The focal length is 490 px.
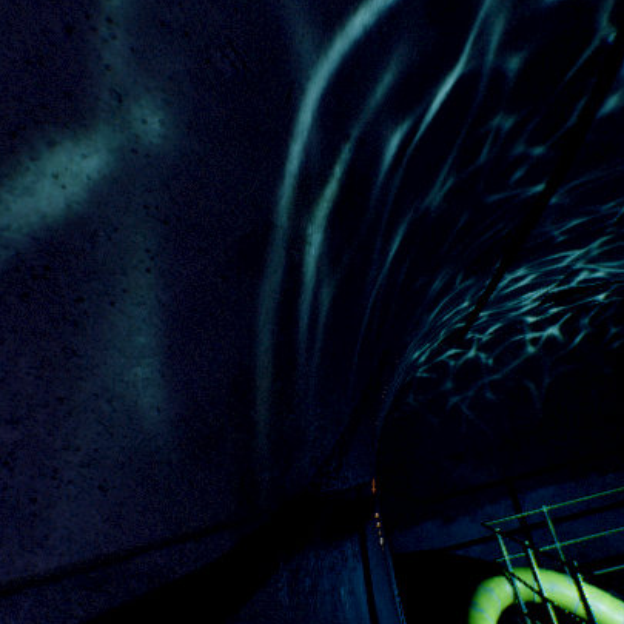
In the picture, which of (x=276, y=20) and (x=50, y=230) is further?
(x=276, y=20)

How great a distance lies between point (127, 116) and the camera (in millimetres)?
890

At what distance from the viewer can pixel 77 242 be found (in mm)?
847

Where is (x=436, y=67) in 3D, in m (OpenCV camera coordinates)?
(0.39, -0.75, 1.63)

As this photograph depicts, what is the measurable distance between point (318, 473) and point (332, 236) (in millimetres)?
693

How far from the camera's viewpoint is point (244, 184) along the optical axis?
1.08 meters

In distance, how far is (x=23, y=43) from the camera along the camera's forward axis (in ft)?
2.52

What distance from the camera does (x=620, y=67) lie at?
8.13ft

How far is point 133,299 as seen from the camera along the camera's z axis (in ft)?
3.01

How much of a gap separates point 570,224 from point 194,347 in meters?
3.94

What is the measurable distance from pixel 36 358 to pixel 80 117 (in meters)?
0.40

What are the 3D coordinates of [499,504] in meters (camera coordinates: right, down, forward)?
(3.18, 3.30, 8.06)

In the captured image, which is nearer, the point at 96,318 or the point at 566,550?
the point at 96,318

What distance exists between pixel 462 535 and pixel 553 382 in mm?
2983

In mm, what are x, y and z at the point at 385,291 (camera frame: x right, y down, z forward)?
(331, -75, 2245)

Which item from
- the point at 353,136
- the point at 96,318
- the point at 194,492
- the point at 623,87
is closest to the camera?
the point at 96,318

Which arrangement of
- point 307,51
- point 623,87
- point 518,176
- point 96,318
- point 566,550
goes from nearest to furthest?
point 96,318, point 307,51, point 623,87, point 518,176, point 566,550

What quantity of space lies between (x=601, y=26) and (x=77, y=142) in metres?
2.41

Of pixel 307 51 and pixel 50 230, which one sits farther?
pixel 307 51

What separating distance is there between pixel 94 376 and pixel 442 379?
300 inches

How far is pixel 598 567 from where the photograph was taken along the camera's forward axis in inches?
292

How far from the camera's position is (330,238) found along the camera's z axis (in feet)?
4.60

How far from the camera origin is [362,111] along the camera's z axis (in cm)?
138
